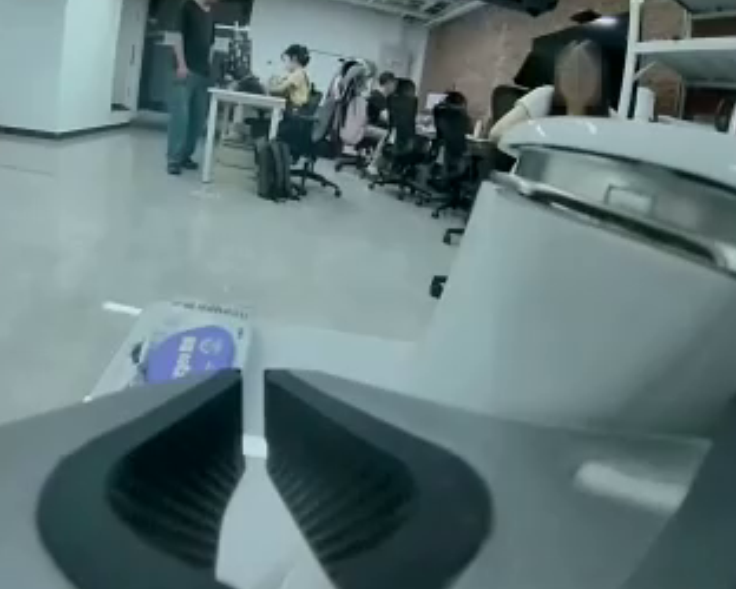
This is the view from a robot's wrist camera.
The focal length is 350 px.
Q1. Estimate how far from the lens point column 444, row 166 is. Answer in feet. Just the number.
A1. 10.0

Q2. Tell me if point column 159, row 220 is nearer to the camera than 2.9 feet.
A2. No.

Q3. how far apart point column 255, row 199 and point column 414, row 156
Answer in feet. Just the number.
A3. 6.1

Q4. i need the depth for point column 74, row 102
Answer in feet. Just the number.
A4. 8.7

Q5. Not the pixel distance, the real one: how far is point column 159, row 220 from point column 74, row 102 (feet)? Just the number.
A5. 9.6

